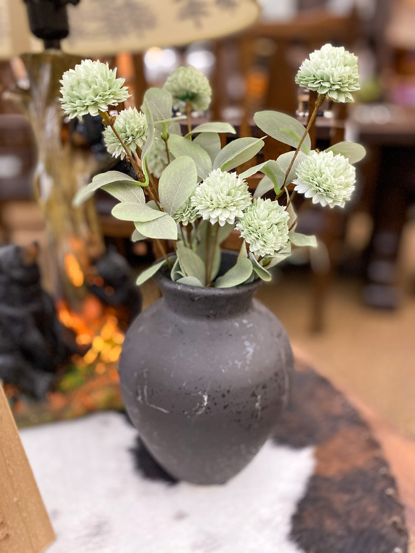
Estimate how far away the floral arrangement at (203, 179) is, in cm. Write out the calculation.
Opposite edges: (60, 86), (360, 86)
Physical size ~ 30.4 cm
Size in the image = 360 - 60 = 300 px
Focal length ~ 430 px
Depth = focal length * physical size / size in the image = 430 * 30.4 / 300 = 43.6 cm
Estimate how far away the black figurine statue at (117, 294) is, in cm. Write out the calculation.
Opposite edges: (92, 259), (138, 314)
Physical size ~ 15.3 cm
Size in the image = sqrt((138 - 92)**2 + (314 - 259)**2) = 72 px
Depth = focal length * physical size / size in the image = 430 * 15.3 / 72 = 91.4 cm
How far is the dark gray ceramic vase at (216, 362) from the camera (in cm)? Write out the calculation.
Opposite edges: (205, 287), (205, 485)
Physical size ~ 23.7 cm
Size in the image = 485 - 287 = 198 px
Depth = focal length * physical size / size in the image = 430 * 23.7 / 198 = 51.5 cm
